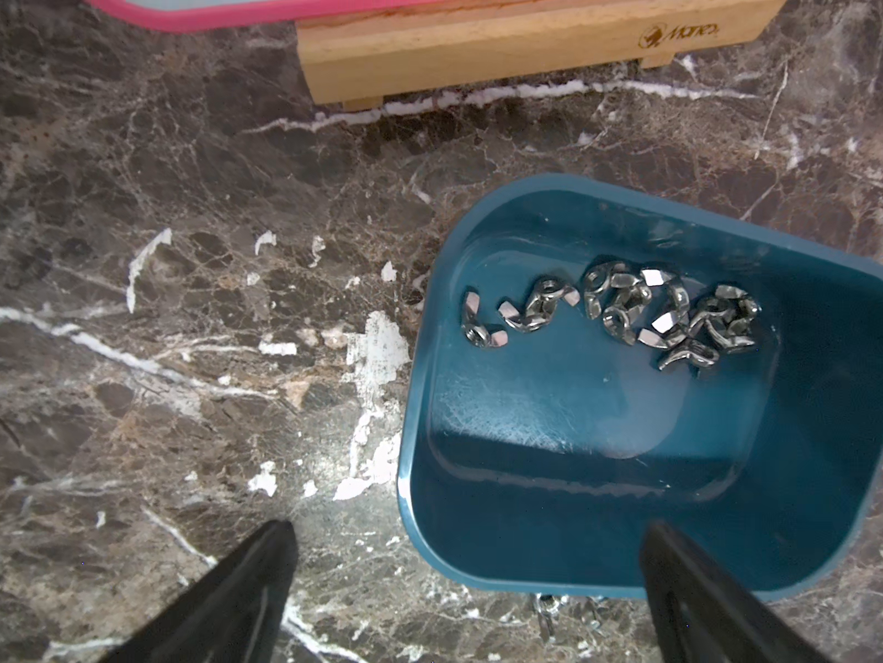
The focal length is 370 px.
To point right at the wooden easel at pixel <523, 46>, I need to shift 2 centimetres to the right and 11 centimetres up.
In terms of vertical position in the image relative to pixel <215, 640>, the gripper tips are further up.
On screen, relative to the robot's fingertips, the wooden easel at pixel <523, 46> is higher.
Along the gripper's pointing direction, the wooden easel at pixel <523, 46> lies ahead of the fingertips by 10 centimetres.
